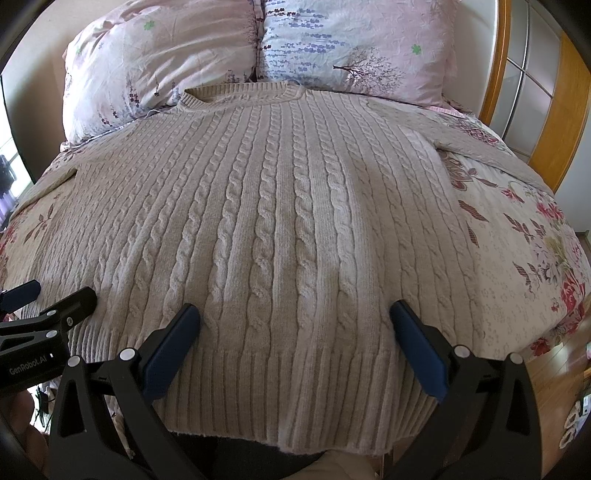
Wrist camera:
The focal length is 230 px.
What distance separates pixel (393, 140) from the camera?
22.6 cm

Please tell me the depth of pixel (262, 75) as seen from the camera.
36.2 cm

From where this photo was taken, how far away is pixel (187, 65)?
29.3 cm

